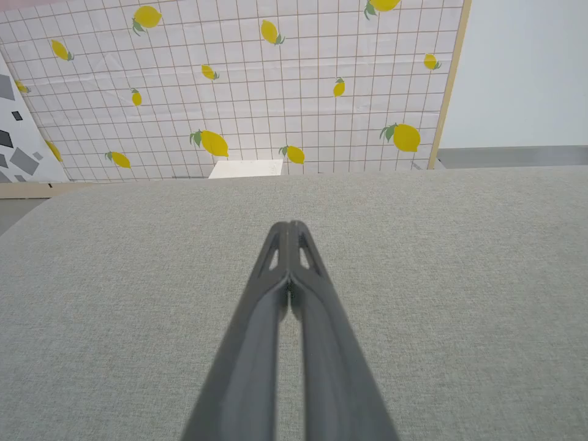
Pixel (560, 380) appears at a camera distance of 7.6 inches.
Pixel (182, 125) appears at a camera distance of 32.1 inches.
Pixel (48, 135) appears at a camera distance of 33.0 inches.
